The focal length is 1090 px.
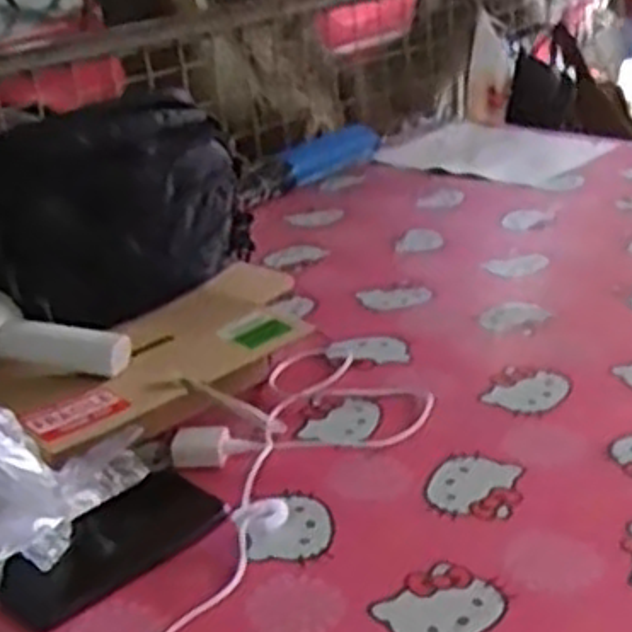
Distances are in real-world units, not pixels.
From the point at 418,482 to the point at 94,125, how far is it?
40.7cm

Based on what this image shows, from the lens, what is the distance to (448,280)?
120.5 cm

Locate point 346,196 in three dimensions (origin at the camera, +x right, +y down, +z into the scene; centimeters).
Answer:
(4.2, -16.2, 149.7)

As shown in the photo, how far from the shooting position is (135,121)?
37.94 inches

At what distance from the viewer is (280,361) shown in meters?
1.019

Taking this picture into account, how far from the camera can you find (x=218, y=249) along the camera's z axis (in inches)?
41.39

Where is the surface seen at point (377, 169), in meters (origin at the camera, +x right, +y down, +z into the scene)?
(0.090, -0.213, 1.609)

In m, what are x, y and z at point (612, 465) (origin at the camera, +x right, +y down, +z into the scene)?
(0.227, 0.115, 0.826)

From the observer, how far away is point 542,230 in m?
1.333

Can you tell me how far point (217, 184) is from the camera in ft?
3.320

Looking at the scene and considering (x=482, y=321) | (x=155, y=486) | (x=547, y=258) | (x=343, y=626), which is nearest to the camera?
(x=343, y=626)

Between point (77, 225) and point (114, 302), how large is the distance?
0.259 feet

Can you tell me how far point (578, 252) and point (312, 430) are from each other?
467mm

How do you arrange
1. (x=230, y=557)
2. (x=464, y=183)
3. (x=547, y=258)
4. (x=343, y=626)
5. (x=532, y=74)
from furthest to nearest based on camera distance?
(x=532, y=74), (x=464, y=183), (x=547, y=258), (x=230, y=557), (x=343, y=626)

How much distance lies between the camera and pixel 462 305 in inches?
44.76

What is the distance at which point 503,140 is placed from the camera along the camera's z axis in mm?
1668

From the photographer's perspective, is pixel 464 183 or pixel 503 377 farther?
pixel 464 183

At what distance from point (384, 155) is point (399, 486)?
0.907 meters

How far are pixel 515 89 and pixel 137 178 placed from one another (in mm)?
1134

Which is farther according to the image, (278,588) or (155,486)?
(155,486)

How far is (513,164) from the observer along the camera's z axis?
1.669 meters

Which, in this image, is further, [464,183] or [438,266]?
[464,183]

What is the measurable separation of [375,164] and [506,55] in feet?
1.397
